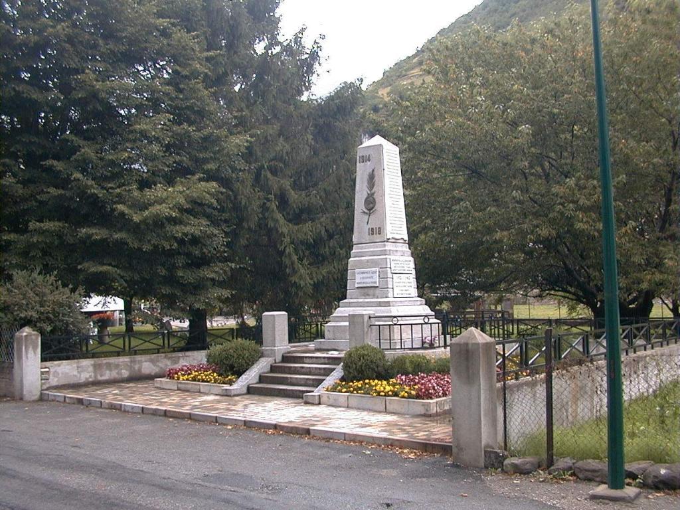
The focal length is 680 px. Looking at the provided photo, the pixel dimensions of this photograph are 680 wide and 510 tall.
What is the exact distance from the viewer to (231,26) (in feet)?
82.6

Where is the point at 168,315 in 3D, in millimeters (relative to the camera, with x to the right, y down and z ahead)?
(-5249, 1858, 20688)

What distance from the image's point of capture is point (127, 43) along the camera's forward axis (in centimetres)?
2152

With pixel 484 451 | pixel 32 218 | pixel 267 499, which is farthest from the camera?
pixel 32 218

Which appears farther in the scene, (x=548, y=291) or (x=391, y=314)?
(x=548, y=291)

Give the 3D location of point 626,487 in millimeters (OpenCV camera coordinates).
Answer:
(3099, 2510, 7316)

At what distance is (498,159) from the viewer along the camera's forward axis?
73.7ft

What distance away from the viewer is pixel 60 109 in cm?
2056

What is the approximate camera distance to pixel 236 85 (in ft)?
85.5

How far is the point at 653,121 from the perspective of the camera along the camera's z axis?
20594 millimetres

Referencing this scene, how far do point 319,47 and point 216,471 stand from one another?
21845 mm

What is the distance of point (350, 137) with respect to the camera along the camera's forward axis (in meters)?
27.7

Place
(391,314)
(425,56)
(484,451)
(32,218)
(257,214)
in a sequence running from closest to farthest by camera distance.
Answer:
(484,451), (391,314), (32,218), (257,214), (425,56)

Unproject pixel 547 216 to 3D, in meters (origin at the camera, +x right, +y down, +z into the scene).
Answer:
(6.33, -1.16, 20.64)

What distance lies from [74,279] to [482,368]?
47.8 ft

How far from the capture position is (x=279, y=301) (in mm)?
25453

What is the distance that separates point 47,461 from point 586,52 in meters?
19.2

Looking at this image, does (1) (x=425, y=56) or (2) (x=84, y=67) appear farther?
(1) (x=425, y=56)

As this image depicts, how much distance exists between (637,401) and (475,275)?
1077 cm

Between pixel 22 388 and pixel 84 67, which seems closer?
pixel 22 388

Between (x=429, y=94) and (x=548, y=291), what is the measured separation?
8.83m

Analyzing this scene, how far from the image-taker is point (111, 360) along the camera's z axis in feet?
59.3

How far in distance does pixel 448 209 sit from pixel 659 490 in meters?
17.3
